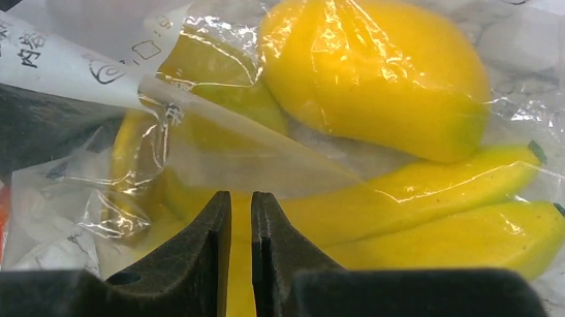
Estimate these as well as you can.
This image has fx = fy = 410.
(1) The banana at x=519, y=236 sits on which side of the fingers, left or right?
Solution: Right, as far as I can tell.
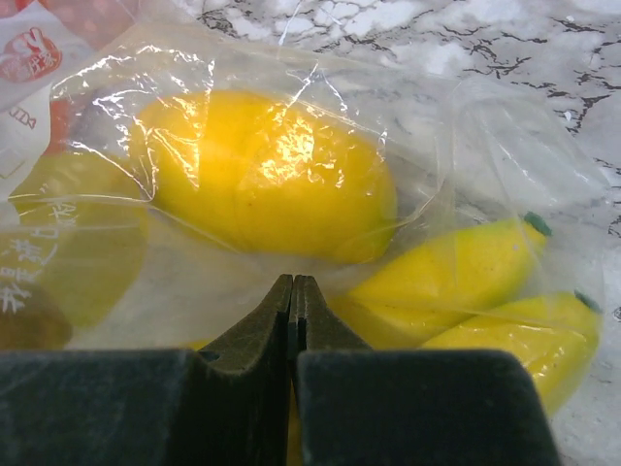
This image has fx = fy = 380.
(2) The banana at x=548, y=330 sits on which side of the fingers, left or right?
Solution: Right, as far as I can tell.
